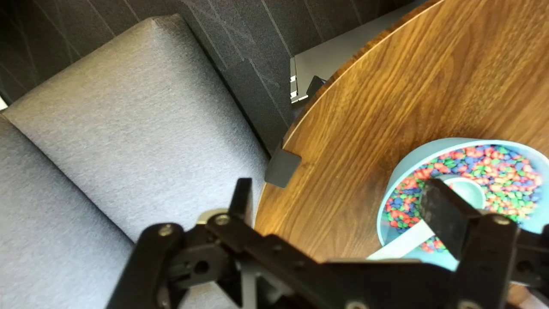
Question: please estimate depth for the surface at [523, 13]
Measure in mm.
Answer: 283 millimeters.

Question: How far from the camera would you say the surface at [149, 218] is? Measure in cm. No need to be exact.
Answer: 117 centimeters.

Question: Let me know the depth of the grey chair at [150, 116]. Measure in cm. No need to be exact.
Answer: 98 centimeters.

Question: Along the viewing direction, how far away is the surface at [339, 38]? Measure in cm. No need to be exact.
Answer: 112 centimeters.

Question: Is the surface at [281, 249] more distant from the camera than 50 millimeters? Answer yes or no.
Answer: Yes.

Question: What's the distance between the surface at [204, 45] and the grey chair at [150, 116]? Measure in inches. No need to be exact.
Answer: 16 inches.

